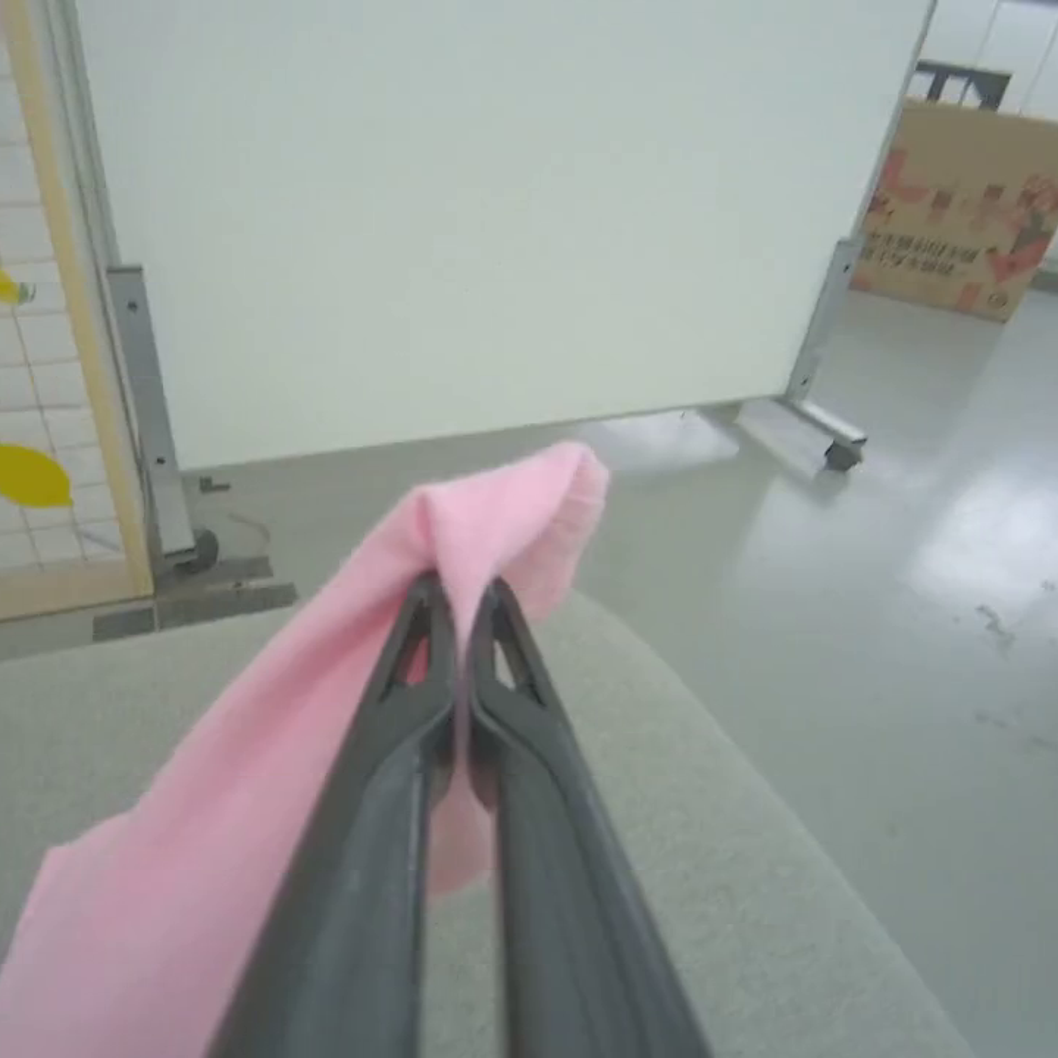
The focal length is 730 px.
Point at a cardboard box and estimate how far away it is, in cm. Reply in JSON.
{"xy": [985, 171], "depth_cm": 189.7}
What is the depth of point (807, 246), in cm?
117.2
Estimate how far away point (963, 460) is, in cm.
141.1
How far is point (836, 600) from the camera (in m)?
1.065
